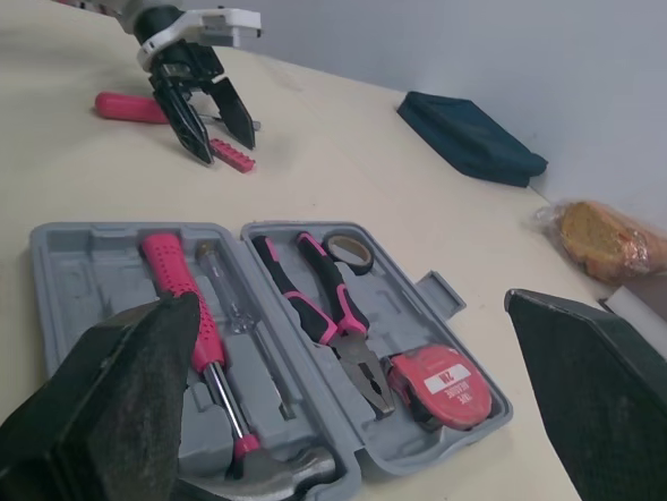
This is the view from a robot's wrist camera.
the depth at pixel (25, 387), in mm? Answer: 205
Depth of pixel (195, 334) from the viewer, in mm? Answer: 101
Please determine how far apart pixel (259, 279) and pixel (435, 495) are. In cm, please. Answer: 16.6
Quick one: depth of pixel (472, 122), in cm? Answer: 86.9
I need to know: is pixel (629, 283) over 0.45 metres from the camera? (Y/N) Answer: Y.
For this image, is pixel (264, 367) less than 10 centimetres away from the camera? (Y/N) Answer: N.
